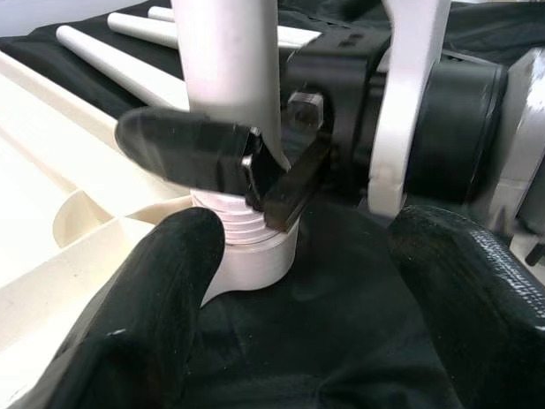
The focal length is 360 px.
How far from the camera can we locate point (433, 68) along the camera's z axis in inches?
3.98

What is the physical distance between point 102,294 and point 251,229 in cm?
9.7

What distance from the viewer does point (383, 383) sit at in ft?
0.51

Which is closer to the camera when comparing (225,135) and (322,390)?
(225,135)

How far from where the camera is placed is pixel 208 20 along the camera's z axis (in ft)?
0.38

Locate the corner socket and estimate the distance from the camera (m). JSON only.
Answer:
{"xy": [252, 248], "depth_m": 0.170}

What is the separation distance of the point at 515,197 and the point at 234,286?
0.442ft

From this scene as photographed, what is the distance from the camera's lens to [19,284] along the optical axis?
0.17 m

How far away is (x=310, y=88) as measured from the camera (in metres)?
0.12

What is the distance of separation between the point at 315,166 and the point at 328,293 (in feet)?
0.33

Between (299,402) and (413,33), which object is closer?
(413,33)

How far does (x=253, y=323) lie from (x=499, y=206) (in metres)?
0.12

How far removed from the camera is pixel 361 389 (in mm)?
154

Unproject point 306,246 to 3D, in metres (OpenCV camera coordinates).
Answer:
(0.021, 0.025, 0.218)

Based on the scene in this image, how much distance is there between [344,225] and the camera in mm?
230

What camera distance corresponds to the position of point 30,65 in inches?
17.69

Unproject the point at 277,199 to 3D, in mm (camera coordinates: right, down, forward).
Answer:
(2, -2, 107)

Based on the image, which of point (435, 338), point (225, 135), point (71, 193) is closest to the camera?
point (435, 338)
